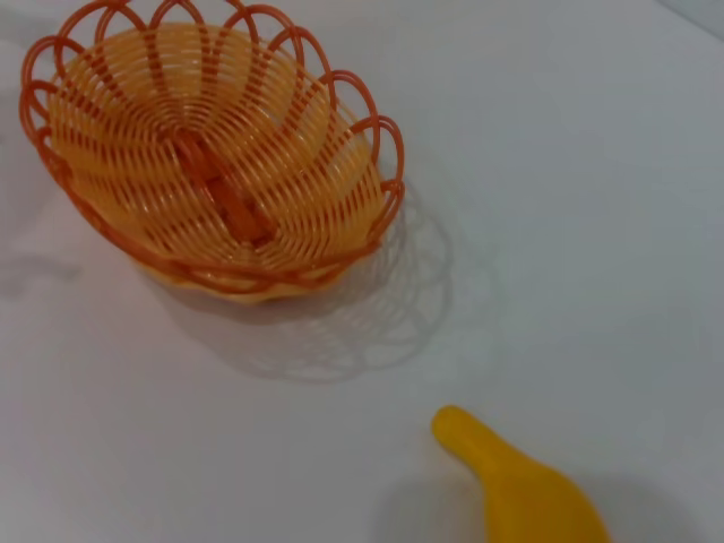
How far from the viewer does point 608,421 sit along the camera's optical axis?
249 mm

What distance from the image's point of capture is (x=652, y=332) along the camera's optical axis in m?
0.274

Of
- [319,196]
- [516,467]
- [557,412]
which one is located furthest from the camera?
[319,196]

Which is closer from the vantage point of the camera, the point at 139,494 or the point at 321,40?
the point at 139,494

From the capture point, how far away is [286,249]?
0.276 metres

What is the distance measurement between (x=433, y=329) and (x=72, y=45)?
20.0 centimetres

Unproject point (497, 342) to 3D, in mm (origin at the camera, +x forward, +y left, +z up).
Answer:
(266, -50, -27)

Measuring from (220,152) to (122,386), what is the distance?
0.119 metres

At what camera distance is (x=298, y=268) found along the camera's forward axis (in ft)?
0.731

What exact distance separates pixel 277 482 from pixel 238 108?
0.596 ft

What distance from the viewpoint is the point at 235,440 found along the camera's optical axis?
0.235 meters

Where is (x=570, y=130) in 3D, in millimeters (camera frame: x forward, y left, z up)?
(346, -102, 71)

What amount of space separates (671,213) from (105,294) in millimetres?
248

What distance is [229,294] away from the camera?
0.230 metres

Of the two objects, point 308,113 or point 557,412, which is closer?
point 557,412

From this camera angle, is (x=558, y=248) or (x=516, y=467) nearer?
(x=516, y=467)

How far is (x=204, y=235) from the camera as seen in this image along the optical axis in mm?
277

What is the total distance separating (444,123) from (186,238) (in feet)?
0.472

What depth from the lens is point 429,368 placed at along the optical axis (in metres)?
0.257

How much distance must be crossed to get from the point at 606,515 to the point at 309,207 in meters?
0.162

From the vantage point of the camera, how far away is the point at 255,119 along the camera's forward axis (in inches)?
12.70

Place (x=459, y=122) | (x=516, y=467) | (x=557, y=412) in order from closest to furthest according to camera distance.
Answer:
(x=516, y=467) → (x=557, y=412) → (x=459, y=122)

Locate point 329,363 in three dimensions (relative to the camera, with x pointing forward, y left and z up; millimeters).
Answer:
(255, 14, -34)
